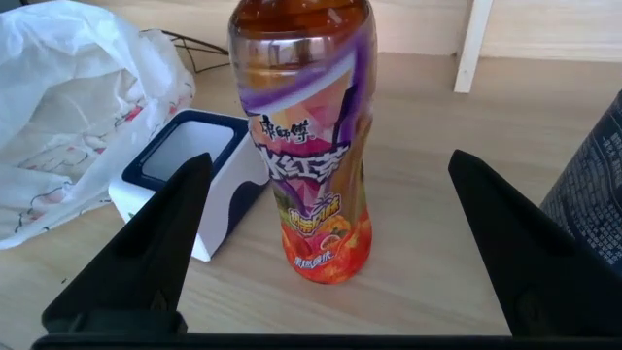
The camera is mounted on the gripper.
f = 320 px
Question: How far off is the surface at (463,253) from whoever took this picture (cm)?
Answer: Roughly 23.5 cm.

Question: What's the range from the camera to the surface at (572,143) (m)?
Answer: It's 0.296 m away.

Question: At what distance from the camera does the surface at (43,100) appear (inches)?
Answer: 17.7 in from the camera.

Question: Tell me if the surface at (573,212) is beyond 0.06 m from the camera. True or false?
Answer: true

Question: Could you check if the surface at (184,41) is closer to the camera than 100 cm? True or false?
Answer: true

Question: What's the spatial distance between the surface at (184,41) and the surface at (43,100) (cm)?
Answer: About 23.7 cm.

